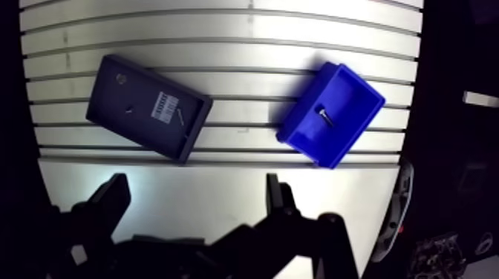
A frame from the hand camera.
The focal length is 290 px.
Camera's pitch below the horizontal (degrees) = 70
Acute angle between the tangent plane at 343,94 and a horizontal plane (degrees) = 3
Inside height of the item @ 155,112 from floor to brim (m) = 0.024
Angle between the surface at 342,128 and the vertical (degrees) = 11
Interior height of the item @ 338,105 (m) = 0.070
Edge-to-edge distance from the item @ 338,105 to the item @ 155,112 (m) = 0.121
